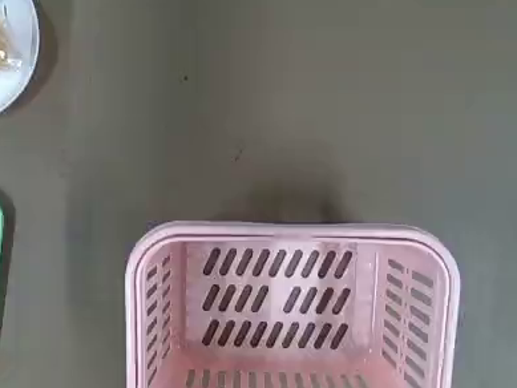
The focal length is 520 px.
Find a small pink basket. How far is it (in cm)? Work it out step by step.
Location: (152, 323)
Edge pixels: (126, 334), (454, 344)
Span in the image = √((454 - 126)² + (344 - 334)²) = 328 px
Physical span ≈ 27.7 cm
Depth = focal length · physical span / span in the image = 520 · 27.7 / 328 = 43.9 cm
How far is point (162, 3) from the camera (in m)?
0.540
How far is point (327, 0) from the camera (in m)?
0.530
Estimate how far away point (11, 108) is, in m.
0.566
